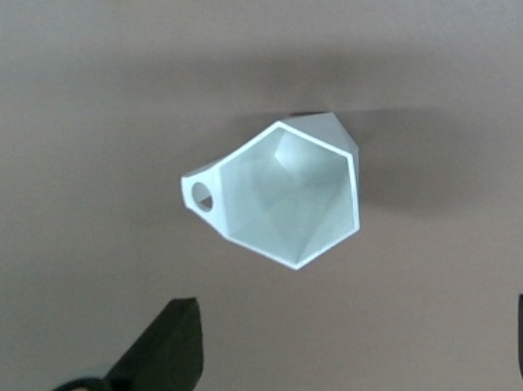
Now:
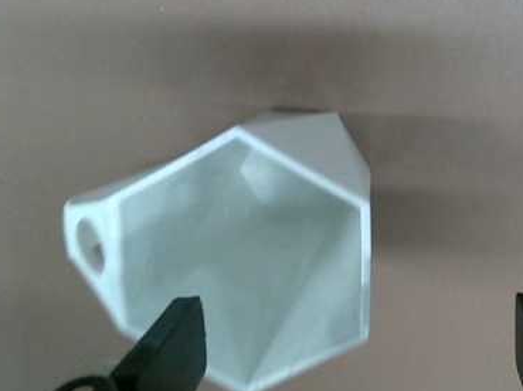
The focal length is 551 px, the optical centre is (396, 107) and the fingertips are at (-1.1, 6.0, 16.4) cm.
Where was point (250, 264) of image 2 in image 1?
[288, 208]
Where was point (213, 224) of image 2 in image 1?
[264, 187]
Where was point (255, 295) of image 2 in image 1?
[295, 223]
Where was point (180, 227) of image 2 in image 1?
[247, 188]
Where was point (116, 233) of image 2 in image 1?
[219, 187]
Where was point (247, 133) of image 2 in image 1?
[285, 125]
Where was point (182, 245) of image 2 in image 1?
[250, 198]
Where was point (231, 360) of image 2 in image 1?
[285, 252]
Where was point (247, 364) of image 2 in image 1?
[295, 253]
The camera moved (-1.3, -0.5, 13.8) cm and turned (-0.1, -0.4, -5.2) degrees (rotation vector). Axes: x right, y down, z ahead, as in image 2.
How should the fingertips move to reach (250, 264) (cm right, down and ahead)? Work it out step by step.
Same point in image 1: (288, 208)
Lens distortion: small
Without the rotation = (288, 208) rotated by (0.1, 0.4, 5.2) degrees = (283, 197)
Shift in y = 197 − 264 = -67 px
Pixels from centre = 197 − 107 = 90 px
Depth = (focal length × move down − pixels from centre × move ahead) ÷ shift = (551 × (-0.5) − 90 × 13.8) ÷ (-67) = (-275.5 − 1242) ÷ (-67) = -1517.5 ÷ (-67) = 22.6 cm
Right of the camera = (x − centre x) × depth ÷ focal length = (250 − 396) × 22.6 ÷ 551 = -6.0 cm
Down from the camera = (y − centre y) × depth ÷ focal length = (264 − 107) × 22.6 ÷ 551 = 6.4 cm
From the fingertips = (right, down, depth) − fingertips = (-6.0, 6.4, 22.6) − (-1.1, 6.0, 16.4) = (-4.9, 0.4, 6.2) cm
If I closed now, would that point be between the fingertips? no
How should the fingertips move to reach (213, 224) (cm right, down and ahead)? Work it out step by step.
Same point in image 1: (264, 187)
Lens distortion: small
Without the rotation = (264, 187) rotated by (0.1, 0.4, 5.2) degrees = (261, 174)
Shift in y = 174 − 224 = -50 px
Pixels from centre = 174 − 107 = 67 px
Depth = (focal length × move down − pixels from centre × move ahead) ÷ shift = (551 × (-0.5) − 67 × 13.8) ÷ (-50) = (-275.5 − 924.6) ÷ (-50) = -1200.1 ÷ (-50) = 24.0 cm
Right of the camera = (x − centre x) × depth ÷ focal length = (213 − 396) × 24.0 ÷ 551 = -8.0 cm
Down from the camera = (y − centre y) × depth ÷ focal length = (224 − 107) × 24.0 ÷ 551 = 5.1 cm
From the fingertips = (right, down, depth) − fingertips = (-8.0, 5.1, 24.0) − (-1.1, 6.0, 16.4) = (-6.9, -0.9, 7.6) cm
If I closed now, would that point be between the fingertips? no
